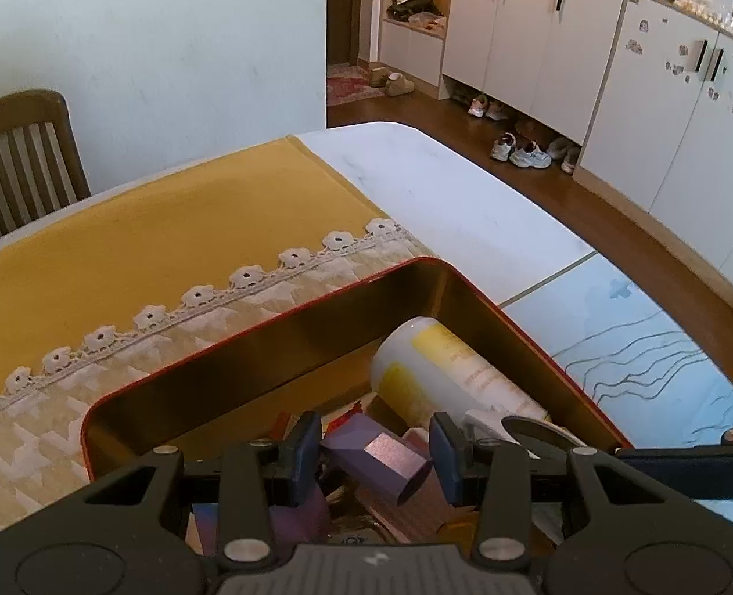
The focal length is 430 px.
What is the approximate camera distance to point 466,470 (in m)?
0.098

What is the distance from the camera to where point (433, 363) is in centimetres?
17.5

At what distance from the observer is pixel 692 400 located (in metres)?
0.223

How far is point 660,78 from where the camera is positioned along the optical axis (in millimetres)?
1230

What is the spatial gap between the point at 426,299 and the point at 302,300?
83 mm

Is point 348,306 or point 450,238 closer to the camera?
point 348,306

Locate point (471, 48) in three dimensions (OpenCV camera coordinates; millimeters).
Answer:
(543, -1317, 1969)

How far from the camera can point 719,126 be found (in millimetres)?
1107

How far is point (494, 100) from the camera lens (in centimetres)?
215.3

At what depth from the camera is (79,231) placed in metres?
0.304

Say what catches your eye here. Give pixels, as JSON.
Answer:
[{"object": "purple block", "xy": [380, 457]}]

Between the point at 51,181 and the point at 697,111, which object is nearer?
the point at 51,181

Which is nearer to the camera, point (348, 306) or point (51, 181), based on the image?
point (348, 306)

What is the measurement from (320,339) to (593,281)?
214 millimetres

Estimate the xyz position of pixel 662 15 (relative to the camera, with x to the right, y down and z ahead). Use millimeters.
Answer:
(1097, -1084, 1085)

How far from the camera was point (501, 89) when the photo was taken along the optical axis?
1.946 m

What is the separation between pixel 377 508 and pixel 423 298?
0.343 feet

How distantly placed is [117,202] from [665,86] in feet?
5.868
